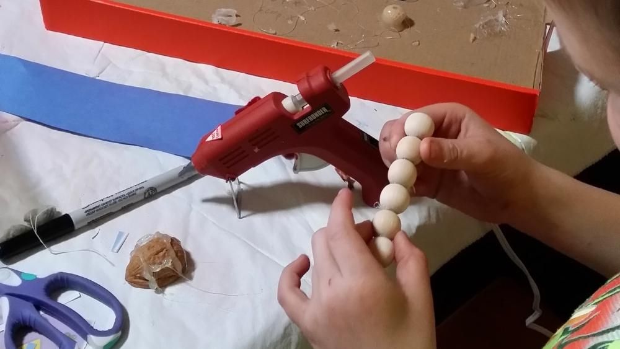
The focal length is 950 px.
Question: So how long's the string of wooden beads at (399,187)?
(a) 0.045m
(b) 0.094m
Answer: (b) 0.094m

